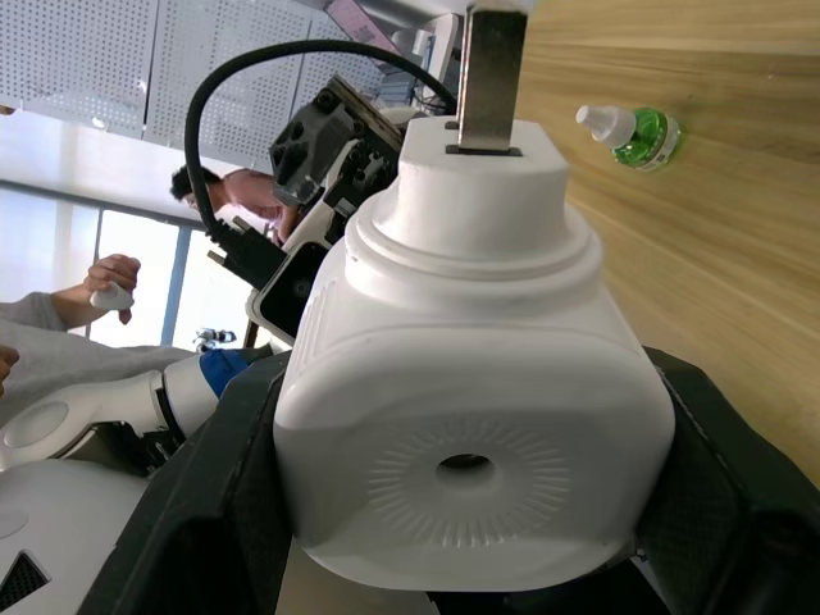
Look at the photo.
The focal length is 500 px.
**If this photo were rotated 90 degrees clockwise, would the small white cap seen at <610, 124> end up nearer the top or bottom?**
bottom

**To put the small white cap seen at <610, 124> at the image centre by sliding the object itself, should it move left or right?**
left

